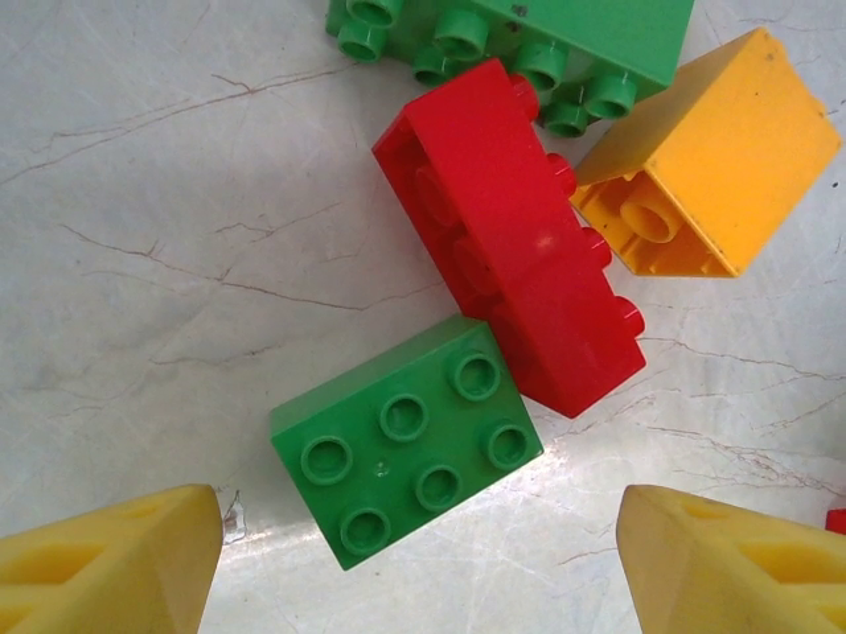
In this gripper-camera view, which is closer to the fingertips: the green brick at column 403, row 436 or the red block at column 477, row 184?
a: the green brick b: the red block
a
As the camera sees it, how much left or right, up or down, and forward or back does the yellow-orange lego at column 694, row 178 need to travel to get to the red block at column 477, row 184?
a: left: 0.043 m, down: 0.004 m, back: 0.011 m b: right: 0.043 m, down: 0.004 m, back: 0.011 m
a
